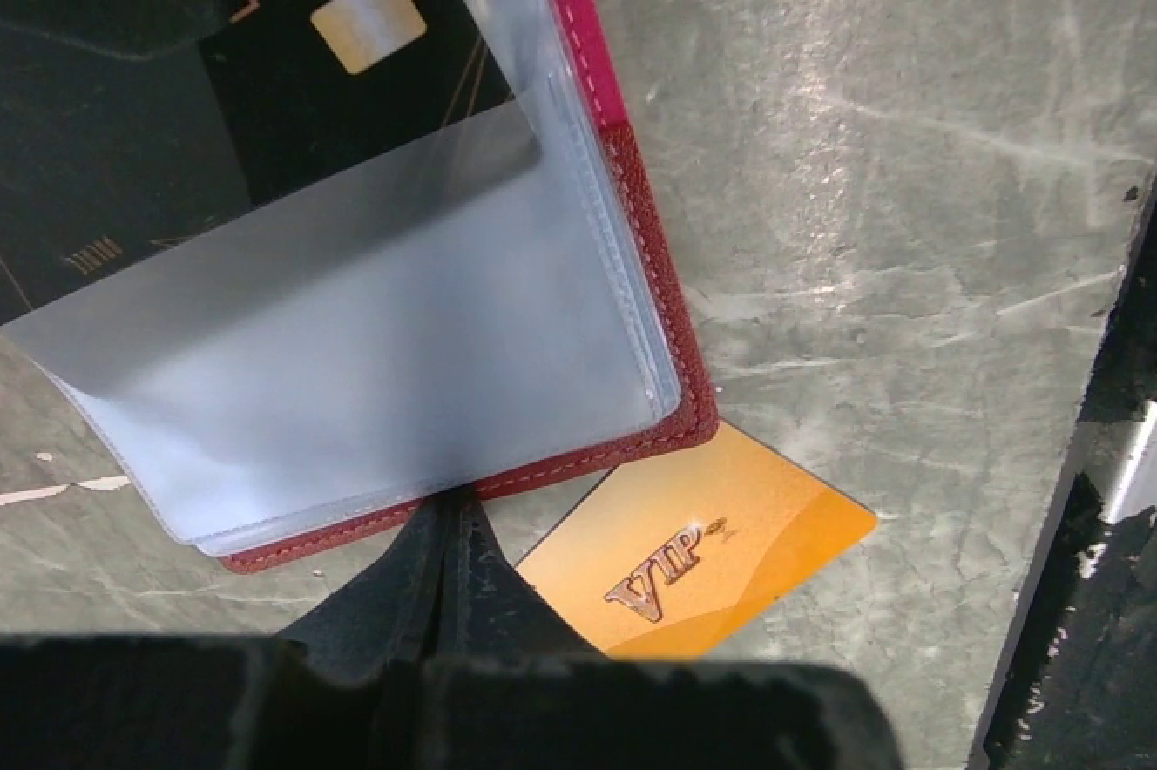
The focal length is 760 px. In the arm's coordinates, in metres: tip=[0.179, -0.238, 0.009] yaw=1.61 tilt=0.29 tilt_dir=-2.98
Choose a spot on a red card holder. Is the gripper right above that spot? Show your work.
Red card holder: pixel (690, 425)
Going straight down, the gripper lands at: (456, 501)
Offset right in the picture ~ 0.043 m
Offset up in the picture ~ 0.021 m
Picture right, in the arm's axes = (cos(yaw), sin(yaw)) = (cos(1.61), sin(1.61)) = (-0.039, 0.999)
Picture up, in the arm's axes = (-sin(yaw), cos(yaw)) = (-0.999, -0.039)
Move = offset right * picture right + offset up * picture up = 0.043 * (-0.039, 0.999) + 0.021 * (-0.999, -0.039) = (-0.023, 0.042) m
Target = tip + move = (0.179, -0.238) + (-0.023, 0.042) = (0.156, -0.196) m
Distance to move = sqrt((-0.023)**2 + 0.042**2) = 0.048 m
Lined up (within 0.02 m)? 0.048 >= 0.02, so no
